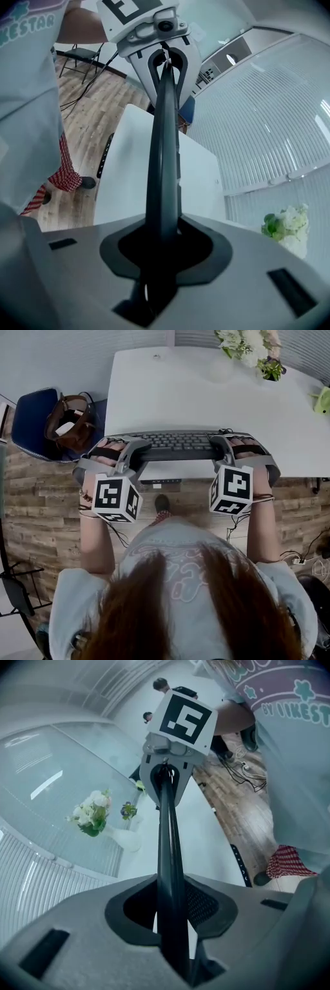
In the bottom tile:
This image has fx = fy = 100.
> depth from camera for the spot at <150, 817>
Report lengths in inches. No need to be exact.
approximately 23 inches
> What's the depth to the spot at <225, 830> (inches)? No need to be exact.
approximately 41 inches
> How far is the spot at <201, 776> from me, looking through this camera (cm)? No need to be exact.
approximately 184 centimetres
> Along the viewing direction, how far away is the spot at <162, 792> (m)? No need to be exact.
approximately 0.15 metres
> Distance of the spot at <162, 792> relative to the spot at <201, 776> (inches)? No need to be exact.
approximately 82 inches
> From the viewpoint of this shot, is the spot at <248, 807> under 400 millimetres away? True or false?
false
